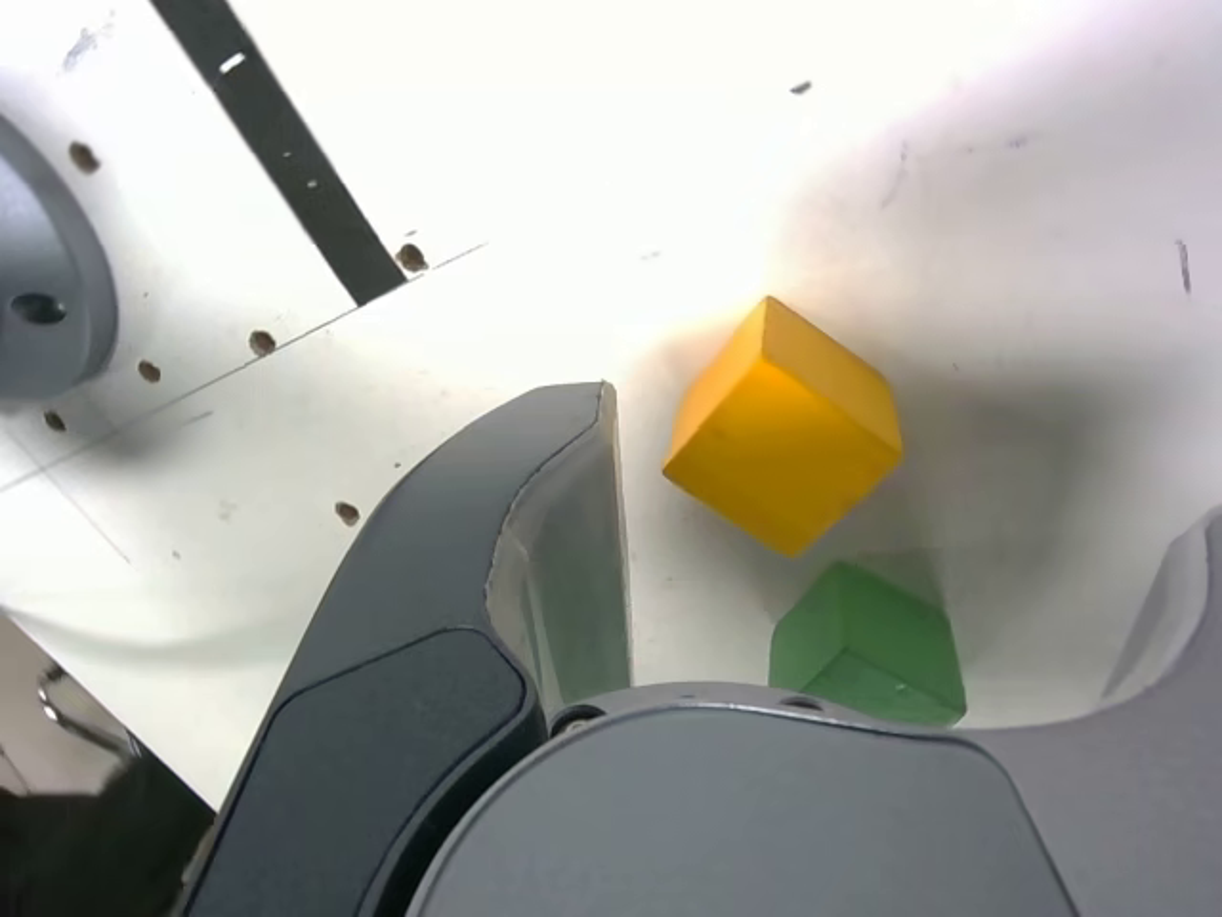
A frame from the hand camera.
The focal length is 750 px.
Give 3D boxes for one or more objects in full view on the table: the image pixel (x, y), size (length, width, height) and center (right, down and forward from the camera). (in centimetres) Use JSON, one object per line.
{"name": "yellow cube", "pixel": [785, 428], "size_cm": [4.2, 4.0, 4.2], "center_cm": [4.2, -1.1, 18.8]}

